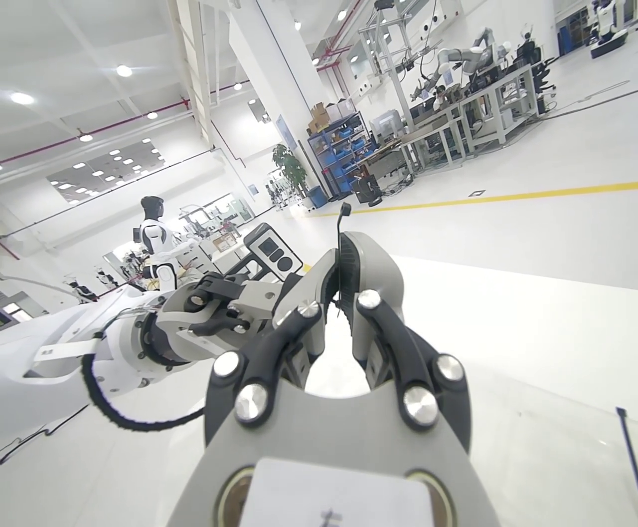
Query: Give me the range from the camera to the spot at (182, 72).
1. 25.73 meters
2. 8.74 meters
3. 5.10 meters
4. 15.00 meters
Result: 3
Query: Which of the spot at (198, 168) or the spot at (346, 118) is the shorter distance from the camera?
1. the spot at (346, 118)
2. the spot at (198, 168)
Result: 1
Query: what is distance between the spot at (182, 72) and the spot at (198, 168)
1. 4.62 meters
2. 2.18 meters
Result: 2
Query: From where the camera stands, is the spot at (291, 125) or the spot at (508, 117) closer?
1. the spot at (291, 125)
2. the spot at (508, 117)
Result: 2
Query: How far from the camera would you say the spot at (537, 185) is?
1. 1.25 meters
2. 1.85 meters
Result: 2
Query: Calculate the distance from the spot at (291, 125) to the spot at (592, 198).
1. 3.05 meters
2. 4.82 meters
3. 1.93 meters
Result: 2
